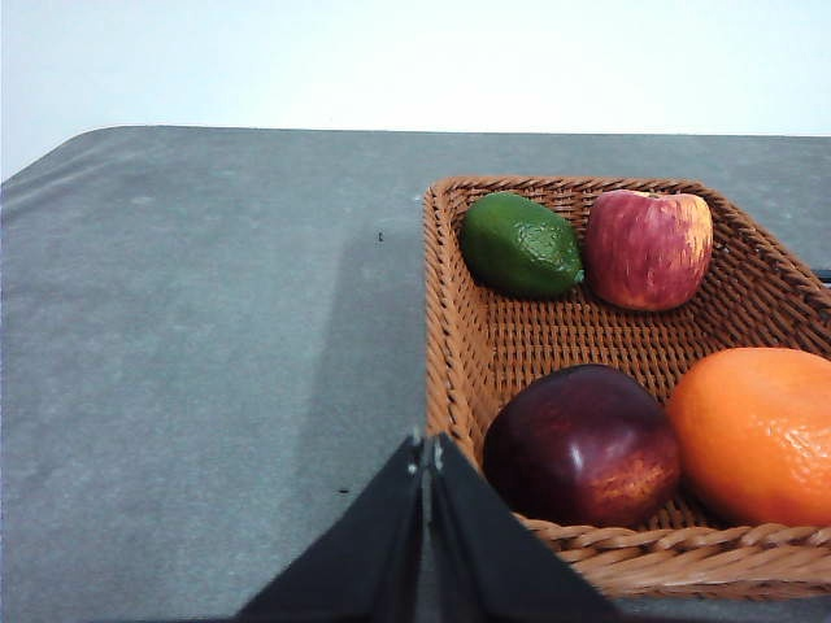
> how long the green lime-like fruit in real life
~3.2 in
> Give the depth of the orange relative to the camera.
~8.3 in
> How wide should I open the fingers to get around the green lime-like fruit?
~2.3 in
